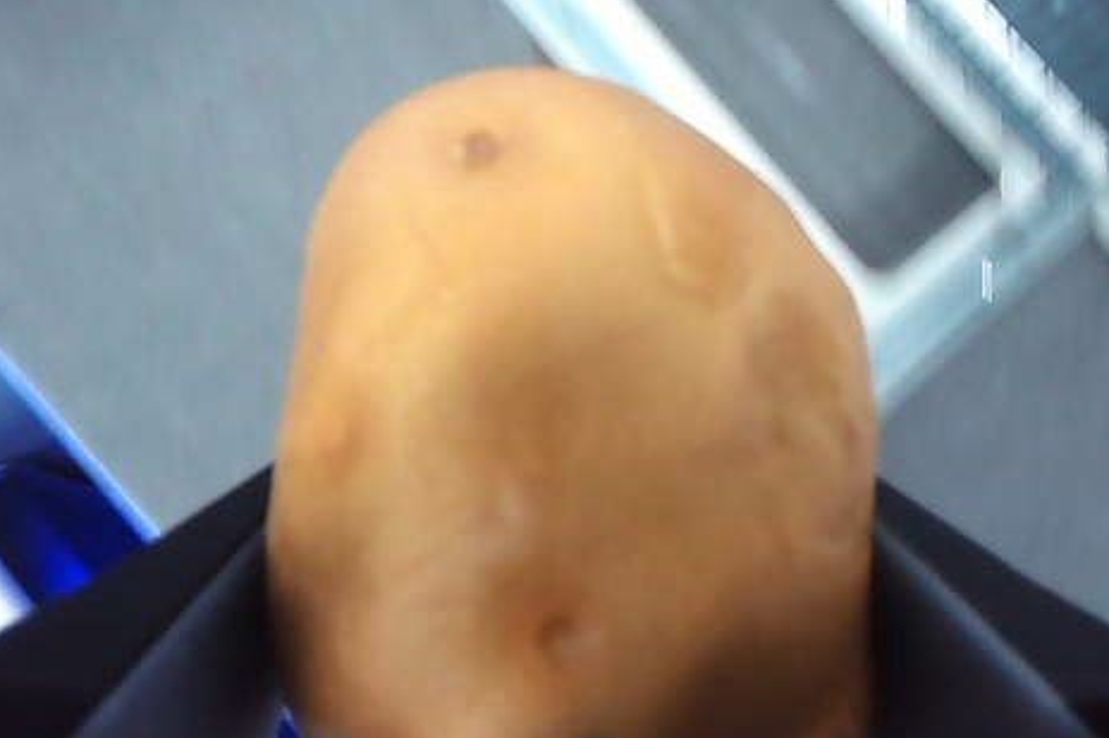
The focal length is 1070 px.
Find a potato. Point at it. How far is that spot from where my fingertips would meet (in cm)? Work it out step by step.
Where the fingertips would meet: at (579, 471), depth ≈ 13.4 cm
Potato: at (577, 459), depth ≈ 8.2 cm
Forward = object depth − fingertip depth = 8.2 − 13.4 = -5.2 cm
Right of the fingertips ≈ 0.0 cm
Down from the fingertips ≈ -1.1 cm
Distance = √(forward² + right² + down²) = √((-5.2)² + 0.0² + (-1.1)²) = 5.3 cm
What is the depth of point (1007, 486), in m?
0.480
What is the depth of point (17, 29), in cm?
45.8
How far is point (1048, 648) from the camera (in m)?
0.086
